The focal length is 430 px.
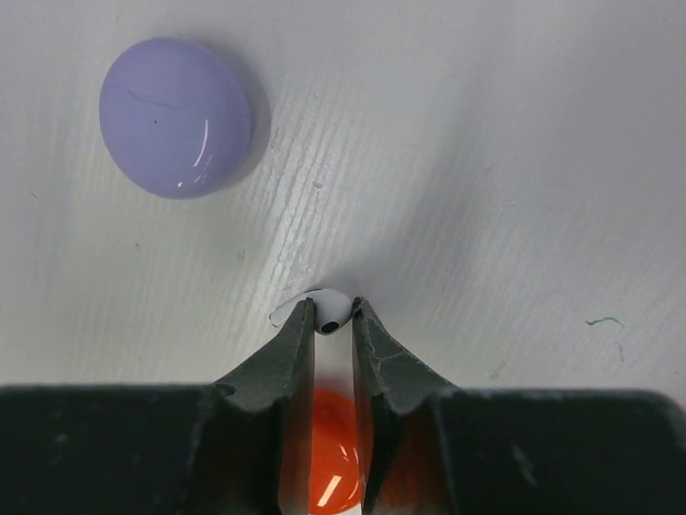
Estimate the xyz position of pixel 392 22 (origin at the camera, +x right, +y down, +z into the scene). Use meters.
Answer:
(0.015, -0.069, 0.126)

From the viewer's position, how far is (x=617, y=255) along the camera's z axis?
13.0 cm

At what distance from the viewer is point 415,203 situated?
0.139 meters

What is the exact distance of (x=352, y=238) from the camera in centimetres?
14.6

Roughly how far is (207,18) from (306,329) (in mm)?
104

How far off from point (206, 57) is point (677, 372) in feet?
0.576

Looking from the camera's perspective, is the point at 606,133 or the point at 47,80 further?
the point at 47,80

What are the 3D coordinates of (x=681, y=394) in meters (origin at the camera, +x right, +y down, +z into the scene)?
(0.109, 0.044, 0.138)

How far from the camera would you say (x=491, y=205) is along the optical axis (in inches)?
5.28

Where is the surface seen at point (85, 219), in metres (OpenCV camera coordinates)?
(-0.101, -0.015, 0.165)

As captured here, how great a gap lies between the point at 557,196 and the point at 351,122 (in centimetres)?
6.7

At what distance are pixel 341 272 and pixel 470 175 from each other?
0.053 metres

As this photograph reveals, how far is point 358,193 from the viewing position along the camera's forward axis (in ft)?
0.464

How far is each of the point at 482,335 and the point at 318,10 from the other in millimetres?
116

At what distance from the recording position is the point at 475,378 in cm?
15.0

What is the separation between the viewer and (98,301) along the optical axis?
0.174 m

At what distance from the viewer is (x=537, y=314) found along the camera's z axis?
14.0 cm

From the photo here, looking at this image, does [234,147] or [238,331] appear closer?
[234,147]

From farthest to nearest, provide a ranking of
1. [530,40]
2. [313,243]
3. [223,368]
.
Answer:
[223,368], [313,243], [530,40]

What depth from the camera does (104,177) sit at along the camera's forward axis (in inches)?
6.24

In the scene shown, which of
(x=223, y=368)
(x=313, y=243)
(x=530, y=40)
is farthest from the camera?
(x=223, y=368)

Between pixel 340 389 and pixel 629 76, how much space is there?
13.5 centimetres

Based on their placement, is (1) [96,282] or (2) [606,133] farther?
(1) [96,282]
